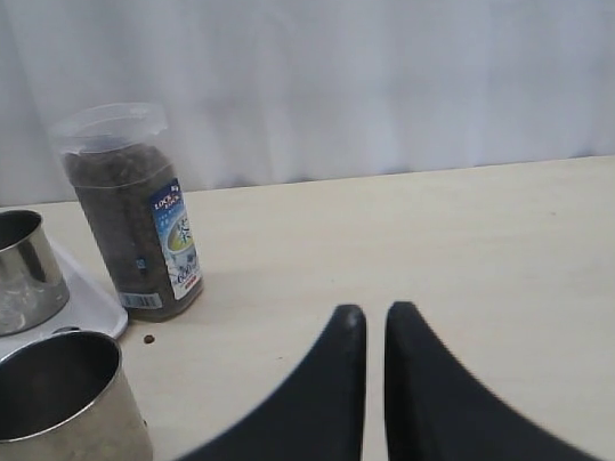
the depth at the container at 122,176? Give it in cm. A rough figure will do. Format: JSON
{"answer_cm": 41}

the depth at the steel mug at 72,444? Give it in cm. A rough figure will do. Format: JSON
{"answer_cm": 29}

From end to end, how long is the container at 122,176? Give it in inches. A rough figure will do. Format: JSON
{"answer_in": 7}

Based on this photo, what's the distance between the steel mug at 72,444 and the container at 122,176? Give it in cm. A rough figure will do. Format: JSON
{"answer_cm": 19}

